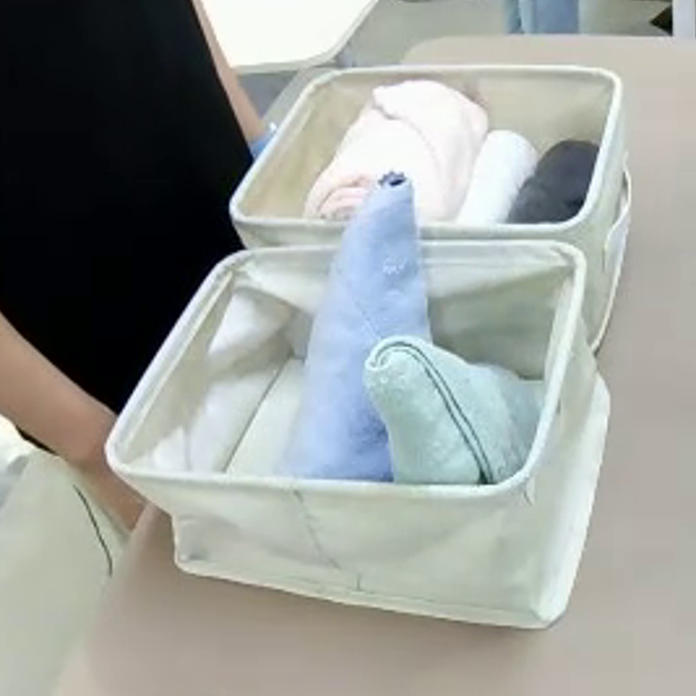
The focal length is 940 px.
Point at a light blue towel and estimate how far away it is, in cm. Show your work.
Position in the image: (462, 418)
Opposite edges: (453, 353), (453, 483)
Size in the image = 483 - 353 = 130 px
Actual size: about 7.1 cm
Distance from the camera = focal length * actual size / size in the image = 940 * 7.1 / 130 = 51.3 cm
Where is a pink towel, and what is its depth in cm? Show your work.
Position in the image: (423, 131)
Opposite edges: (343, 139), (469, 181)
Size in the image = sqrt((469 - 343)^2 + (181 - 139)^2) = 133 px
Actual size: about 10.5 cm
Distance from the camera = focal length * actual size / size in the image = 940 * 10.5 / 133 = 74.2 cm
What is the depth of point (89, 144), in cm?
67.9
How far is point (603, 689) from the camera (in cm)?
55.5
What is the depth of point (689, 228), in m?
0.810
